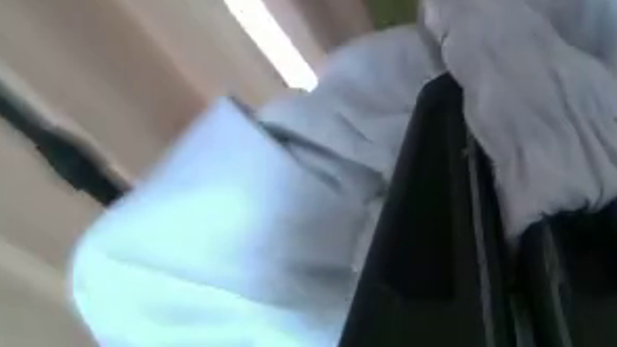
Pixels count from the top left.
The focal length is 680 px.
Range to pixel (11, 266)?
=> 900 millimetres
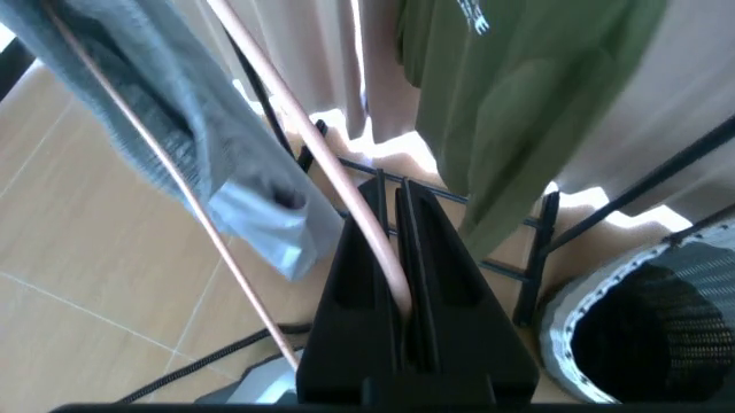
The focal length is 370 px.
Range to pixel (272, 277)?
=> 1004 millimetres
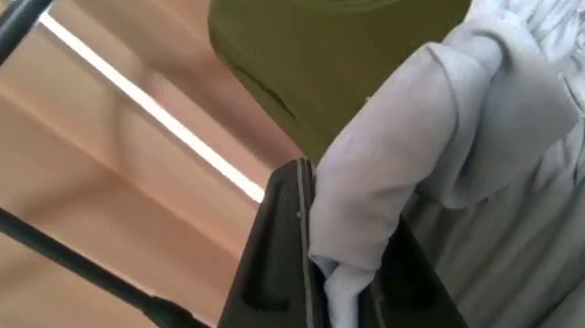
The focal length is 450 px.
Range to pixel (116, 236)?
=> 608 millimetres
